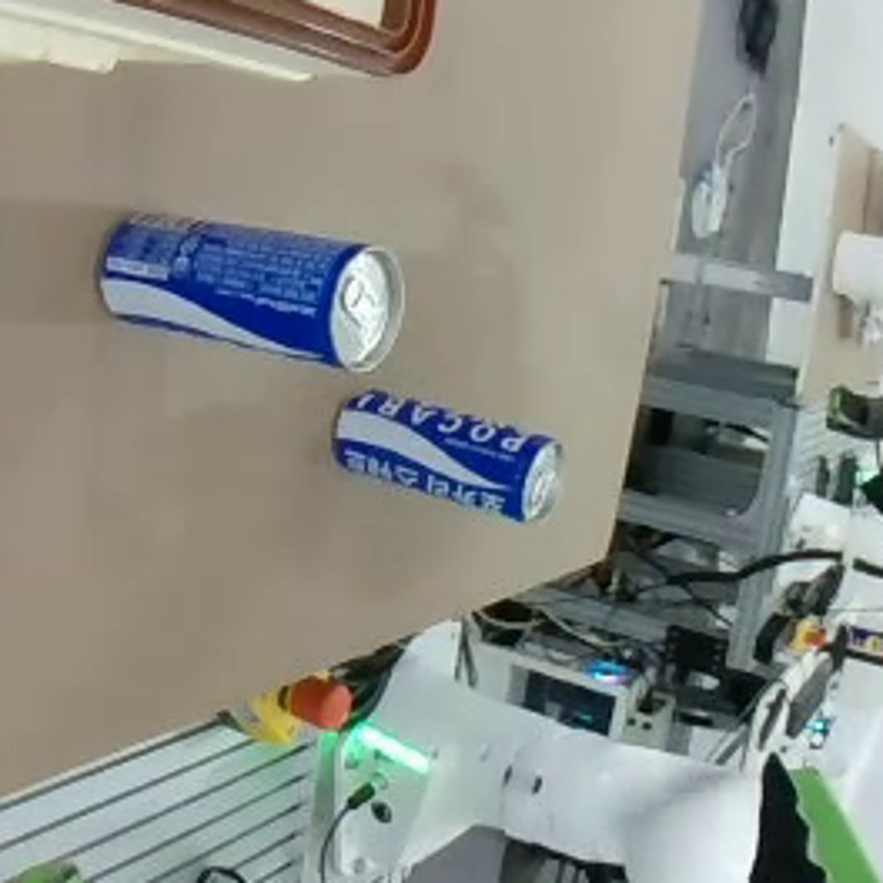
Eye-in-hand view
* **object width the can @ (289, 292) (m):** 0.048
